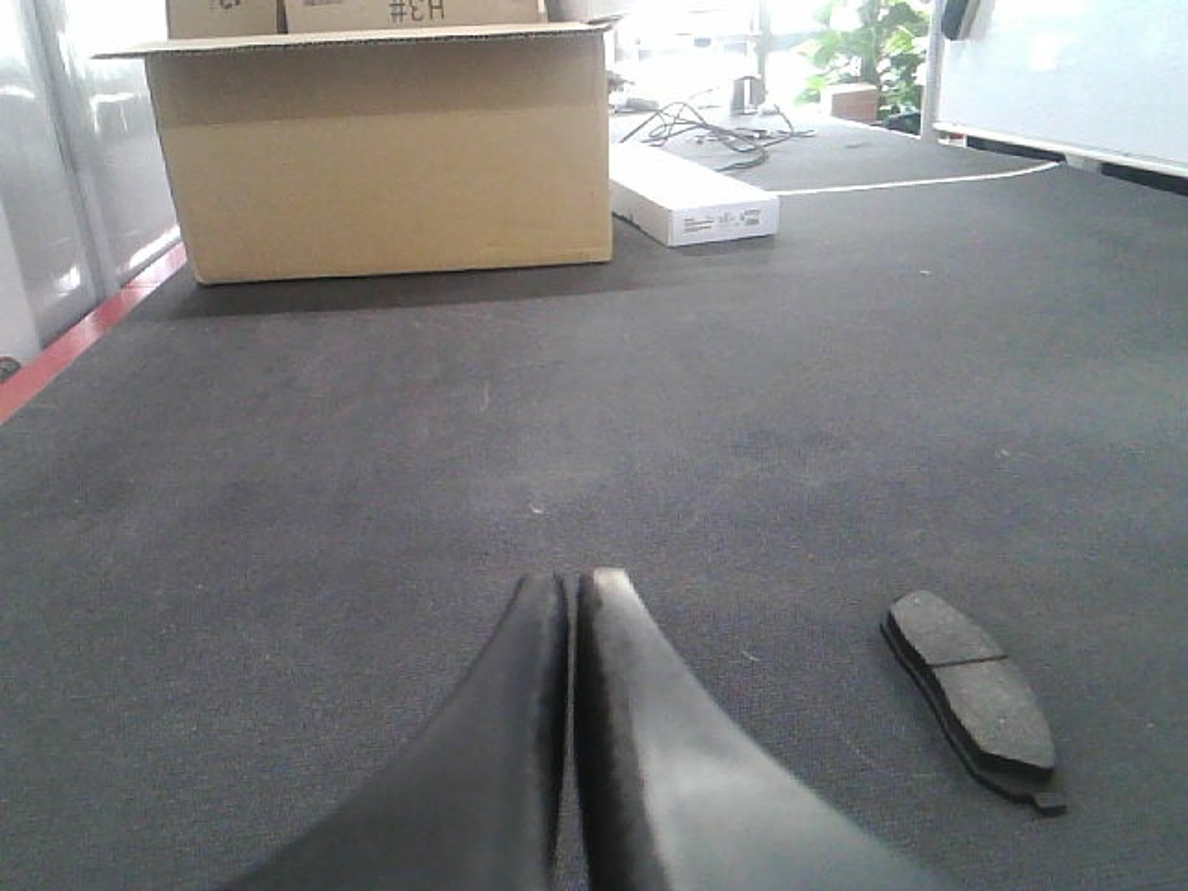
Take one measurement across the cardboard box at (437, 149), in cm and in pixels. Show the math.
Real size ≈ 45.4 cm
Edges: (166, 164), (607, 141)
Apparent size = √((607 − 166)² + (164 − 141)²) = 442 px
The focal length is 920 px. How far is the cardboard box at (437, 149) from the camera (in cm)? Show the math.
Depth = focal length × real size ÷ apparent size = 920 × 45.4 ÷ 442 = 94.5 cm
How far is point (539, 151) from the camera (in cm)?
96.9
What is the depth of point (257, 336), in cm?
84.4
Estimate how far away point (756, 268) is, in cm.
97.0
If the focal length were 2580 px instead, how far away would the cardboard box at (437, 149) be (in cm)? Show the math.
Depth = focal length × real size ÷ apparent size = 2580 × 45.4 ÷ 442 = 265.0 cm
